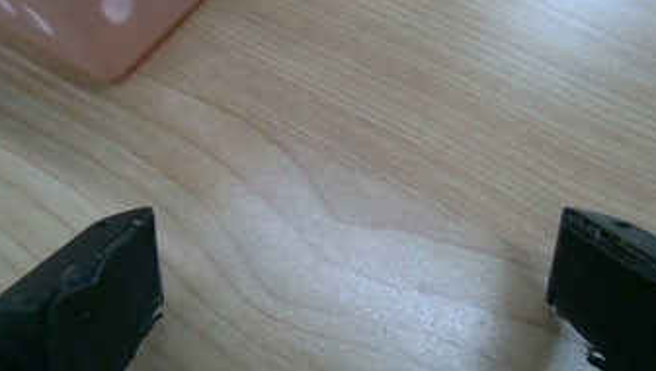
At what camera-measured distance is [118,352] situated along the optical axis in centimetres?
7.0

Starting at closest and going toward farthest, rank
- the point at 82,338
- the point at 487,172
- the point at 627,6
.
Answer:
the point at 82,338
the point at 487,172
the point at 627,6

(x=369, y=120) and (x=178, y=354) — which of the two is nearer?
(x=178, y=354)

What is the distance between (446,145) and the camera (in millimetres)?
119

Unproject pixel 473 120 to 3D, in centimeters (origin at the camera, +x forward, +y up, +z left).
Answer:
(12.3, 1.9, -4.1)

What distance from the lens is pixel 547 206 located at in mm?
112

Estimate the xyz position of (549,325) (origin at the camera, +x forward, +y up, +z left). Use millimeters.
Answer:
(99, -33, -52)

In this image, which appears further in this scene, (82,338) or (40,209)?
(40,209)

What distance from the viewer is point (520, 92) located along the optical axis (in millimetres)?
127

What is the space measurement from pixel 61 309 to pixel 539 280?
0.100m

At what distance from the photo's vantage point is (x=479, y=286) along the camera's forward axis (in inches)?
4.06

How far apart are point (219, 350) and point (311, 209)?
4.1 cm

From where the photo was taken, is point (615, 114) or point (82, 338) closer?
point (82, 338)

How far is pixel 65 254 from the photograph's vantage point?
2.55 inches

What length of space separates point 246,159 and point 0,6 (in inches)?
3.19

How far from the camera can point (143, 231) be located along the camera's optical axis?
79mm

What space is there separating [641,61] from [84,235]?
157mm

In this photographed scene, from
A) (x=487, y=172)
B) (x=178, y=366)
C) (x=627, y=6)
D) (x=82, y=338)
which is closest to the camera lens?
(x=82, y=338)

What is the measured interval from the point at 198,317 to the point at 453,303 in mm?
61

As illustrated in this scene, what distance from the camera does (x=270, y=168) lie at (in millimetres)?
116

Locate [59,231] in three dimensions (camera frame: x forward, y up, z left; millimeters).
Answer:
(108, -12, 70)

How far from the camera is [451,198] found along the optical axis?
0.113 metres

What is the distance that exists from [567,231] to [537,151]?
45 millimetres
